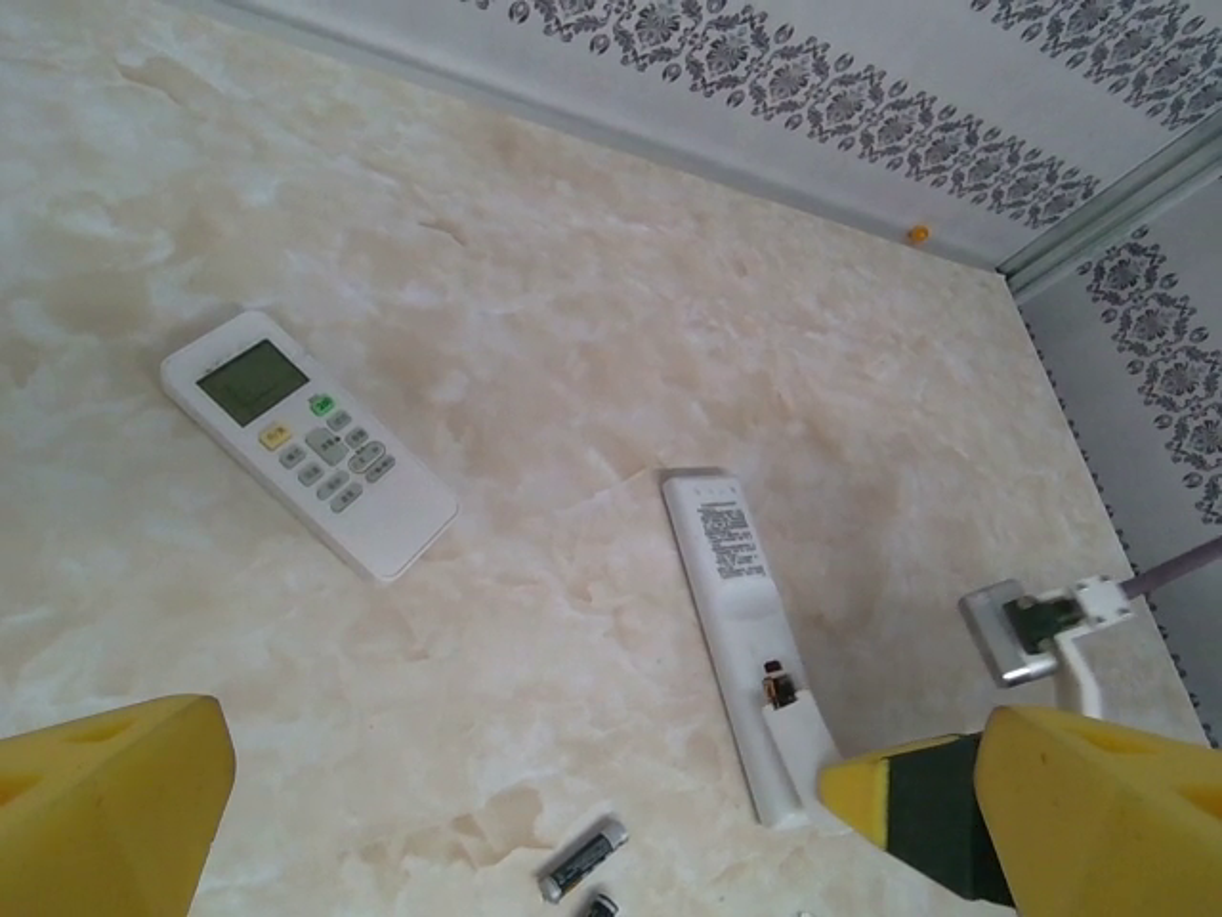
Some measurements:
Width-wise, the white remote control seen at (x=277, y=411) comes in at 2.2 inches.
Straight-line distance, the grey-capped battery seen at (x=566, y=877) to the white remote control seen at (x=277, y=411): 8.9 inches.
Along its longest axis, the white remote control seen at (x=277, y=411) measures 5.1 inches.
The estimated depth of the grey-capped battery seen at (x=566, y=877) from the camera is 11.8 inches.
